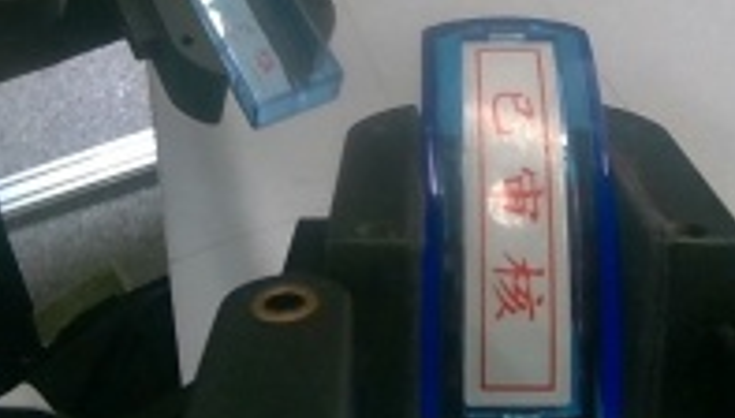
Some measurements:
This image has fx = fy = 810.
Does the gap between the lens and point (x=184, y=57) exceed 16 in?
No

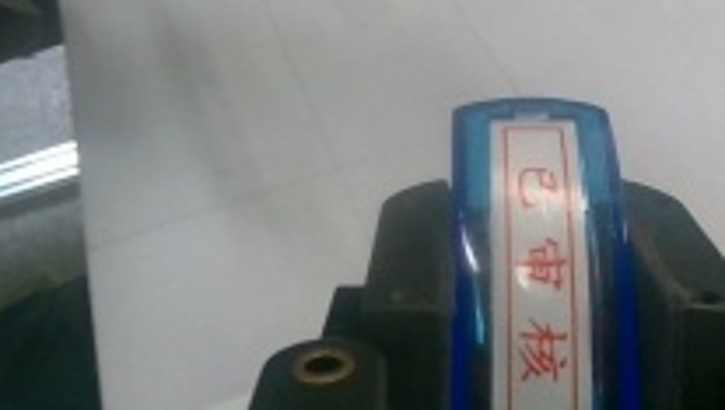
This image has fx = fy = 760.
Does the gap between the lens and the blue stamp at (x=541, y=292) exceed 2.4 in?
Yes

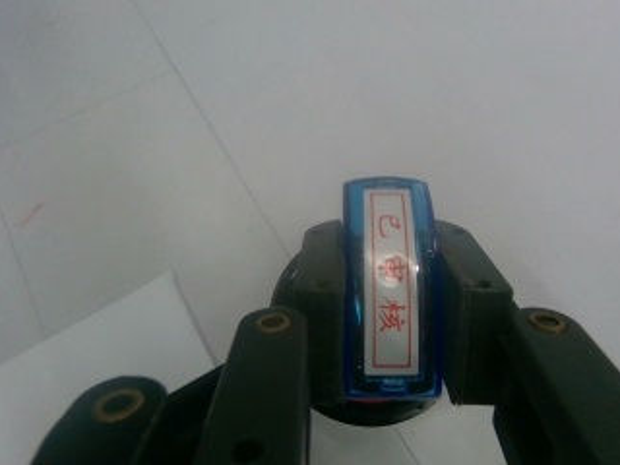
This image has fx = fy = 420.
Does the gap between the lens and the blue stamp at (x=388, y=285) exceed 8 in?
No

